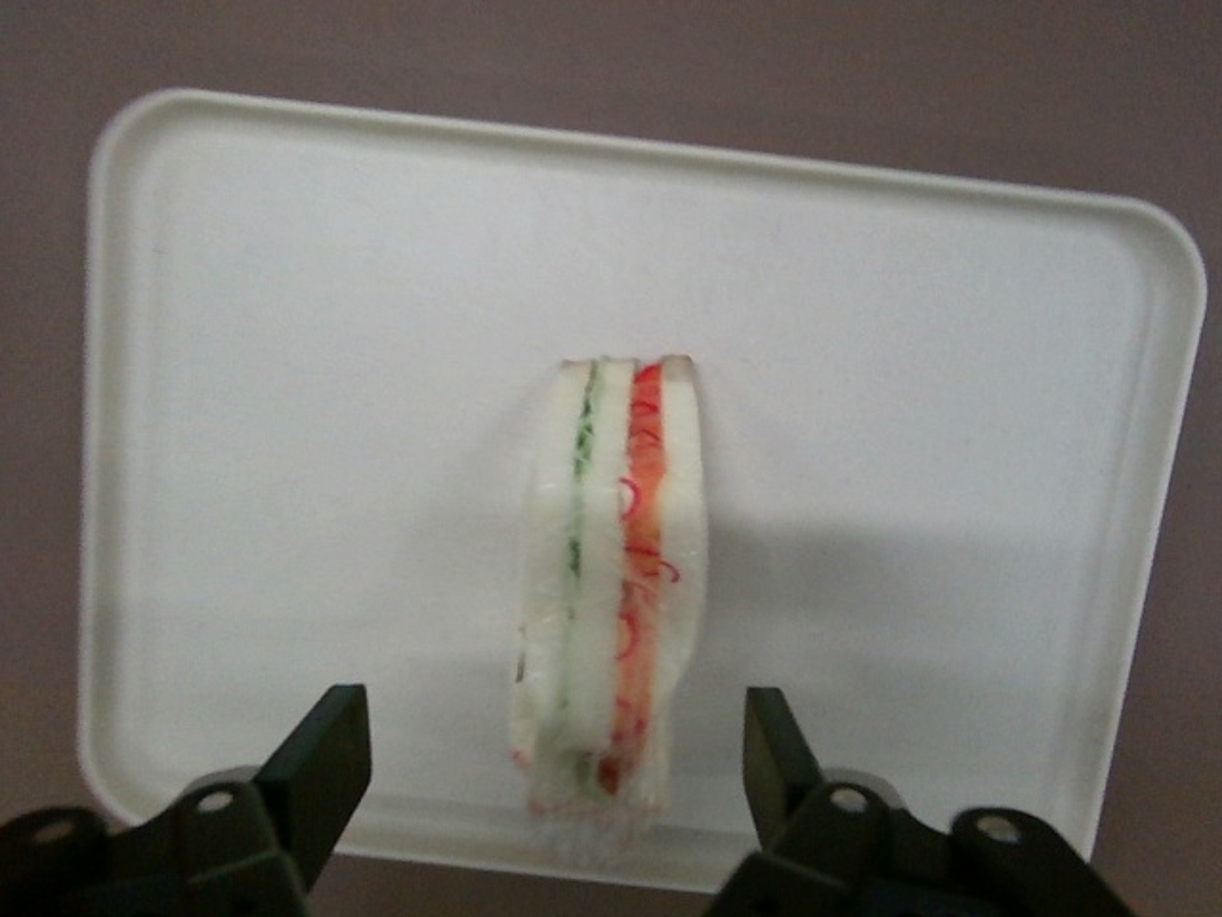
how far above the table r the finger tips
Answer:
around 11.1 cm
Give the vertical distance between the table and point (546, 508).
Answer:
around 6.7 cm
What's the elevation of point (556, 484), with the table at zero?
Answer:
around 6.5 cm
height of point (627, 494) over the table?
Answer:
around 6.8 cm
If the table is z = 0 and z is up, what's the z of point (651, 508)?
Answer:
around 6.9 cm
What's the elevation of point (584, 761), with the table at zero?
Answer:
around 7.1 cm
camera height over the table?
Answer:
around 26.7 cm
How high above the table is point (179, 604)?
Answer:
around 0.0 cm
